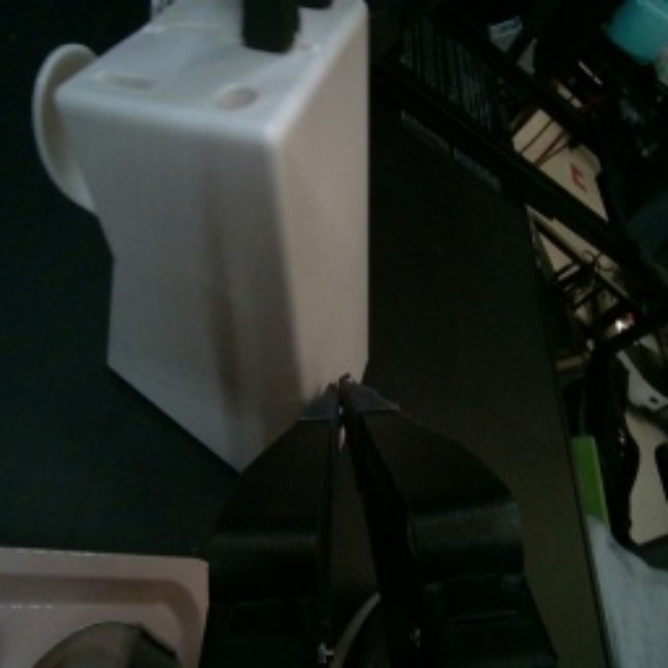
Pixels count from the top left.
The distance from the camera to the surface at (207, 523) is 0.180 m.
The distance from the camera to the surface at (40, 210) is 0.192 m.
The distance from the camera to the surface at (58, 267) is 0.187 m.
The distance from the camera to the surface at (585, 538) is 0.291 m.
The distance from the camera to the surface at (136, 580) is 0.154 m.
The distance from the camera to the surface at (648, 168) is 0.517 m.
